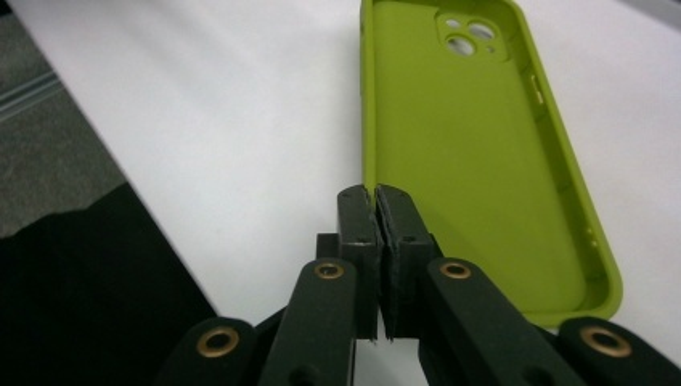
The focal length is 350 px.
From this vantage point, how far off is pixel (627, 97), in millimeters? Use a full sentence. Measured from the camera, pixel (627, 97) is 166mm away.
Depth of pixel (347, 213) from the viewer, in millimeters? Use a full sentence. In camera coordinates, pixel (347, 213) has a depth of 89mm.
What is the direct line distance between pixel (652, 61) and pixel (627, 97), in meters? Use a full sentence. The straight-line distance between pixel (652, 61) and pixel (627, 97) is 0.032m.
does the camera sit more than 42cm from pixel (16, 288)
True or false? false
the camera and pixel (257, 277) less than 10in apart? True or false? true
